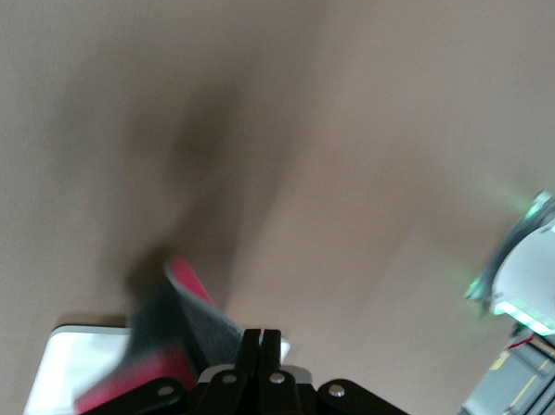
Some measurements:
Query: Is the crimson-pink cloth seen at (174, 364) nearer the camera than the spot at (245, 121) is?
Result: yes
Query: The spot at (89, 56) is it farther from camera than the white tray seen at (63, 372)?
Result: no
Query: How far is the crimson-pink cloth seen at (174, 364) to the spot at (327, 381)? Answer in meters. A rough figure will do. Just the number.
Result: 0.35
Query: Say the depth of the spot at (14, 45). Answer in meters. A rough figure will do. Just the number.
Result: 0.21
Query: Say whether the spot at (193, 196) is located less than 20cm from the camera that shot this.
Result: no
